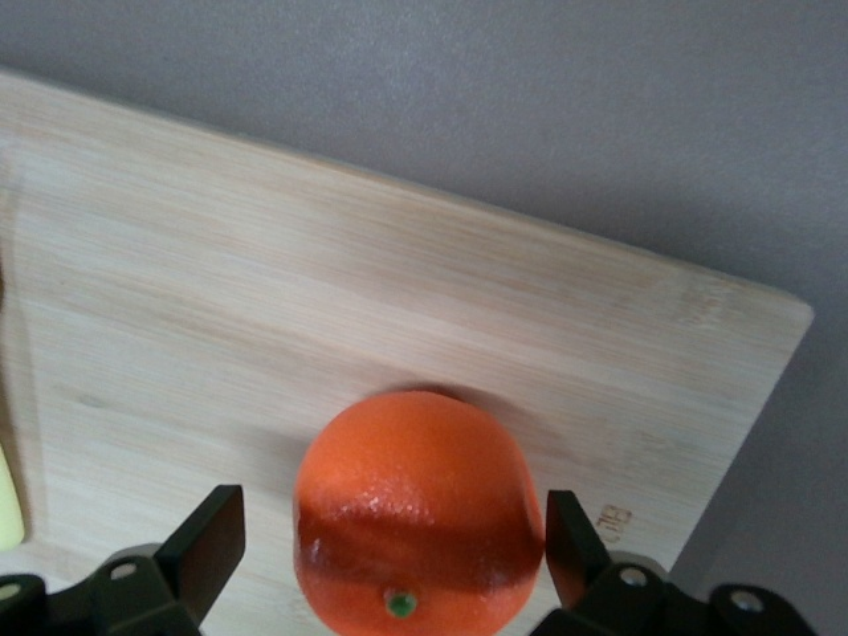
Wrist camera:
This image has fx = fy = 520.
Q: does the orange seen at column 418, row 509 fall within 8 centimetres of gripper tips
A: Yes.
